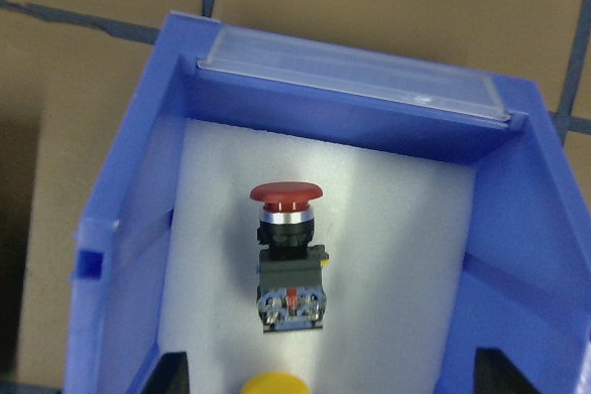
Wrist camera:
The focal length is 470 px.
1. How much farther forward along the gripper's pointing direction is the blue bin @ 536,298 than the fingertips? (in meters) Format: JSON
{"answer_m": 0.057}
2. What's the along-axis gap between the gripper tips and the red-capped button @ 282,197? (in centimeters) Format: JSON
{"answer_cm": 8.4}
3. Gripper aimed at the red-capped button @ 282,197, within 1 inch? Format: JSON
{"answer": false}
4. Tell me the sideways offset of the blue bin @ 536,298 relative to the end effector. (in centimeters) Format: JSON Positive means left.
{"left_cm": -10.0}
